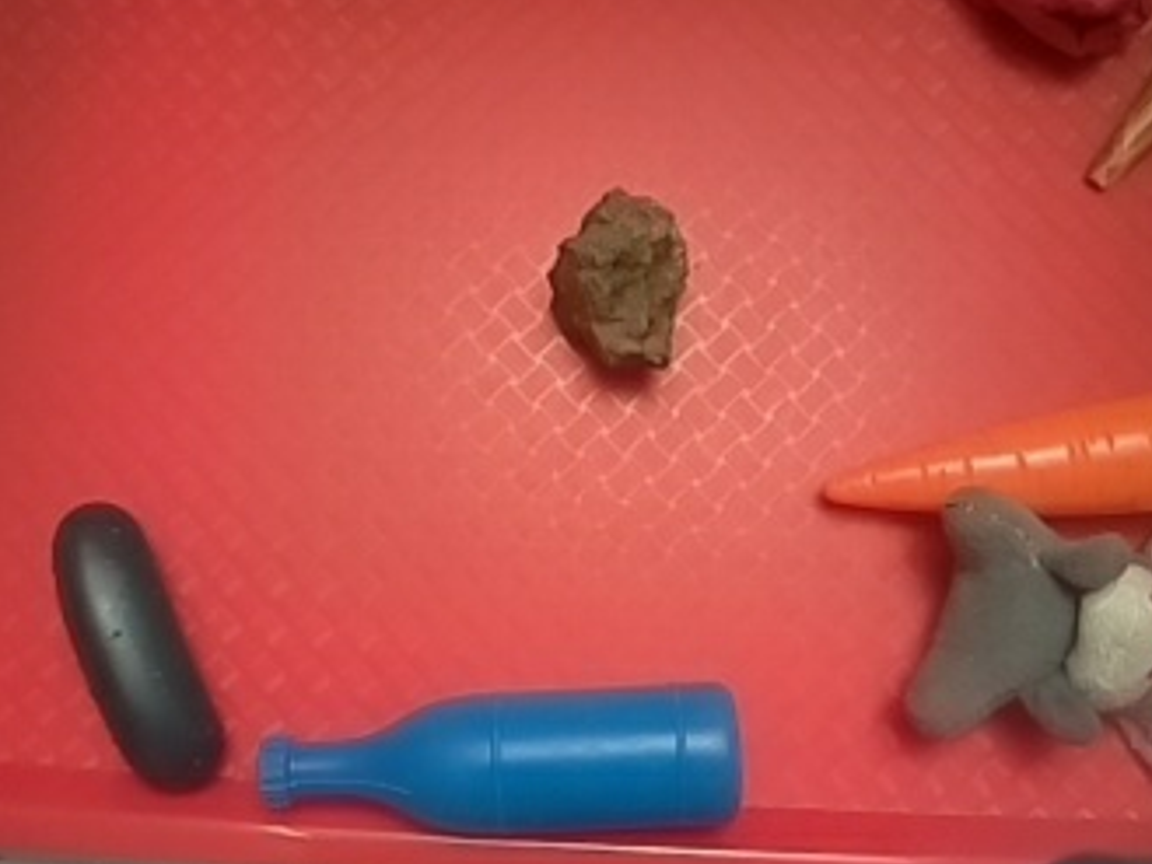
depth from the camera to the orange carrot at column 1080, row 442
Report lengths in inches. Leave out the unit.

11.7

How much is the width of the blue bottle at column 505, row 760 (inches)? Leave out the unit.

1.3

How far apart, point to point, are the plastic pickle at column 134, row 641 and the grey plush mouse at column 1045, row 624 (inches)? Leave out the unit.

8.9

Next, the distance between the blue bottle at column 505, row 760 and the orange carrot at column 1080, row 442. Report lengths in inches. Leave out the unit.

6.7

